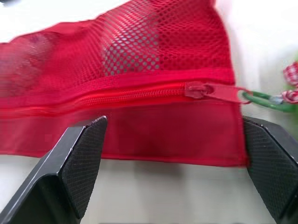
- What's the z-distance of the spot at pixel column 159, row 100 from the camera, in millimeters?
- The spot at pixel column 159, row 100 sits about 98 mm away.
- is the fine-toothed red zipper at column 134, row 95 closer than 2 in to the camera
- no
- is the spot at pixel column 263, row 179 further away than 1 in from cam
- yes
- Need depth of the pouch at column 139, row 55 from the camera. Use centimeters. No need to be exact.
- I'd estimate 11 cm.
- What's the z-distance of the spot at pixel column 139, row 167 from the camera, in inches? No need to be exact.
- 4 in or so.
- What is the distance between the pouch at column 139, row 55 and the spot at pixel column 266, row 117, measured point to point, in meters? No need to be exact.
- It's about 0.08 m.
